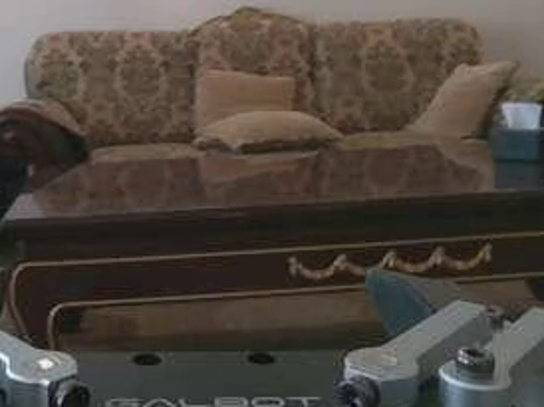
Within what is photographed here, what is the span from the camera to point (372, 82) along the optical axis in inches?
141.04

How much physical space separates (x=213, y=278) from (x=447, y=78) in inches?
87.84

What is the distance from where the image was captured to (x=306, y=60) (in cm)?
358.6

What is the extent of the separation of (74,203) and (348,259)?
0.623 m

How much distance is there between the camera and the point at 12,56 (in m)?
3.572

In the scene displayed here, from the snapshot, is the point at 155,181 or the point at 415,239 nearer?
the point at 415,239

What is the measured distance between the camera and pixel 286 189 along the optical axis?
187.8 cm

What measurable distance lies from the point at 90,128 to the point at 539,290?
1843mm

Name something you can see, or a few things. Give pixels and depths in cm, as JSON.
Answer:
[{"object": "glossy dark wood desk", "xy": [380, 201], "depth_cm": 175.3}]

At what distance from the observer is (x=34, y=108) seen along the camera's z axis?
281.9 cm

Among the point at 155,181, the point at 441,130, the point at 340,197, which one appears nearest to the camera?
the point at 340,197

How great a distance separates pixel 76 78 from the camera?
3.352 meters

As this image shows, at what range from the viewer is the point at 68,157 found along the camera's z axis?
2.852 meters

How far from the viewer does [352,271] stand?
1.801 m

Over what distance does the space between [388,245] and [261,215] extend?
29.8cm

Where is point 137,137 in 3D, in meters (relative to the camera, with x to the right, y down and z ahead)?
(-0.590, -0.287, 3.394)

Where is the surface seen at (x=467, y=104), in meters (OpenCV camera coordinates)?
(0.774, -0.408, 3.281)

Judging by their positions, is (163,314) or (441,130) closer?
(163,314)
